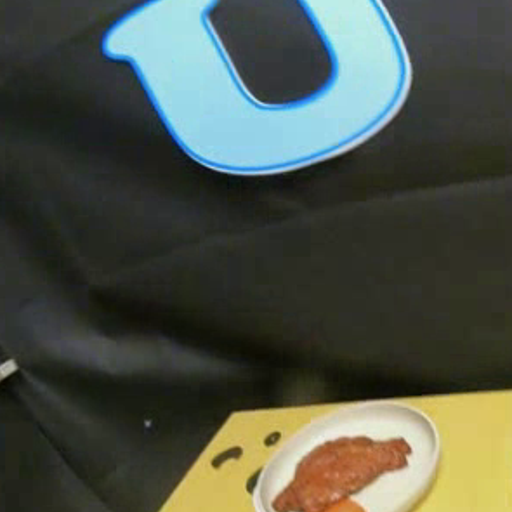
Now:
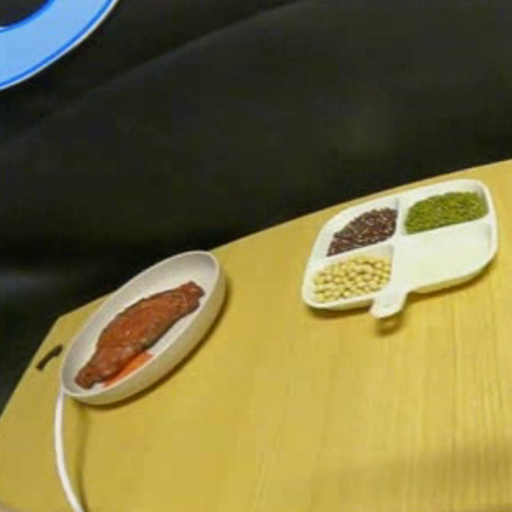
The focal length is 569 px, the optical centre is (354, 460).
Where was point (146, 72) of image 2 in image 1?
[401, 209]
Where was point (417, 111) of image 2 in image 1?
out of view
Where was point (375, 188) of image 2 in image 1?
out of view
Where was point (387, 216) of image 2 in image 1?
out of view
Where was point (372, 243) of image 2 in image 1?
out of view
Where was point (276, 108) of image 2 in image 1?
out of view
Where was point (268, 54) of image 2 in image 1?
out of view
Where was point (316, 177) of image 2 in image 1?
out of view
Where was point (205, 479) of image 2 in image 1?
out of view
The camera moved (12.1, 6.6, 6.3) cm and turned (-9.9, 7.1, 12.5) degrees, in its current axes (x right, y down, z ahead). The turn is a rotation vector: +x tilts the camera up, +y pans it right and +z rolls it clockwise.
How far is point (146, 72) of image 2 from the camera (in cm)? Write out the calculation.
Match in image 1: (401, 209)
Lens distortion: too large to triangulate
Depth by eye ≈ 41.7 cm
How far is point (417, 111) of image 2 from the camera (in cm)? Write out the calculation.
Match in image 1: out of view, so can't triangulate
Depth by eye ≈ 46.1 cm
